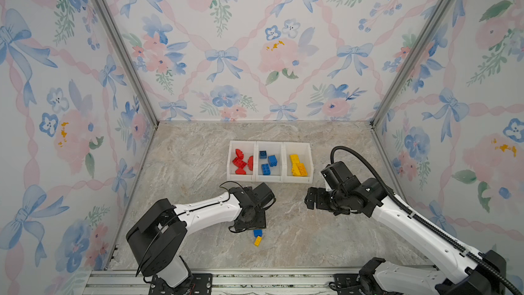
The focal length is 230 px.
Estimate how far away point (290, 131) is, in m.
1.197
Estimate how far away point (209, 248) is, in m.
0.834
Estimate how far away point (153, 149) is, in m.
1.124
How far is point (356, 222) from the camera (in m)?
0.897
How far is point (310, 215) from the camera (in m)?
0.913
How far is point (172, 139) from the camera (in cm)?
115.8
